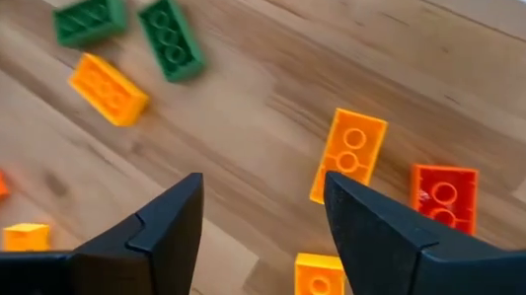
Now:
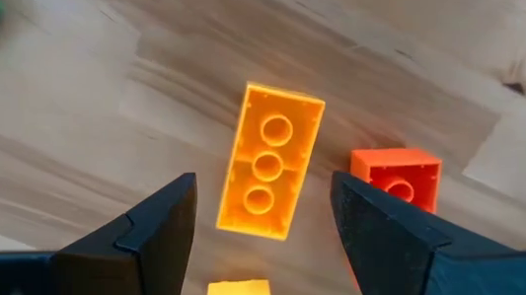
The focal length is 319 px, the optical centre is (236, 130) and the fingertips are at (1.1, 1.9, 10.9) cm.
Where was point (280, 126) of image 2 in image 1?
[357, 135]
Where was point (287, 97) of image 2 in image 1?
[362, 117]
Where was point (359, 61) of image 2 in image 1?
[420, 104]
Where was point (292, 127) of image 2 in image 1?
[365, 137]
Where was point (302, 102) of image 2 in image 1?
[372, 121]
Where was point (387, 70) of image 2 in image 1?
[441, 111]
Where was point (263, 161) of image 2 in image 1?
[345, 158]
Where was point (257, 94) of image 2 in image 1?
[342, 114]
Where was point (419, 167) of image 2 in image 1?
[460, 173]
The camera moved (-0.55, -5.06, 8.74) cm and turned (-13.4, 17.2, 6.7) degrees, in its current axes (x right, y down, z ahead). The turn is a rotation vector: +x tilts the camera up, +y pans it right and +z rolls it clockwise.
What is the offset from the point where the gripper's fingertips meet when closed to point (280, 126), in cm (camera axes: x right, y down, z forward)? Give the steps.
Match in image 1: (357, 135)
Lens distortion: small
Without the rotation = (357, 135) rotated by (13.4, -17.2, -6.7) degrees = (253, 53)
Shift in y = 53 − 126 = -73 px
Pixels from centre = 53 − 130 = -77 px
Depth = (focal length × move down − pixels from centre × move ahead) ÷ shift = (319 × (-5.06) − (-77) × 8.74) ÷ (-73) = (-1614.14 − (-672.98)) ÷ (-73) = -941.16 ÷ (-73) = 12.9 cm
Right of the camera = (x − centre x) × depth ÷ focal length = (280 − 236) × 12.9 ÷ 319 = 1.8 cm
Down from the camera = (y − centre y) × depth ÷ focal length = (126 − 130) × 12.9 ÷ 319 = -0.2 cm
From the fingertips = (right, down, depth) − fingertips = (1.8, -0.2, 12.9) − (1.1, 1.9, 10.9) = (0.7, -2.1, 2.0) cm
Would closing now pinch that exact spot? no
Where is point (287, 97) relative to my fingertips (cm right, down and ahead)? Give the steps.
Match in image 1: (362, 117)
Lens distortion: small
Without the rotation = (362, 117) rotated by (13.4, -17.2, -6.7) degrees = (256, 34)
Shift in y = 34 − 97 = -63 px
Pixels from centre = 34 − 130 = -96 px
Depth = (focal length × move down − pixels from centre × move ahead) ÷ shift = (319 × (-5.06) − (-96) × 8.74) ÷ (-63) = (-1614.14 − (-839.04)) ÷ (-63) = -775.1 ÷ (-63) = 12.3 cm
Right of the camera = (x − centre x) × depth ÷ focal length = (287 − 236) × 12.3 ÷ 319 = 2.0 cm
Down from the camera = (y − centre y) × depth ÷ focal length = (97 − 130) × 12.3 ÷ 319 = -1.3 cm
From the fingertips = (right, down, depth) − fingertips = (2.0, -1.3, 12.3) − (1.1, 1.9, 10.9) = (0.9, -3.2, 1.4) cm
Would closing now pinch that exact spot? no
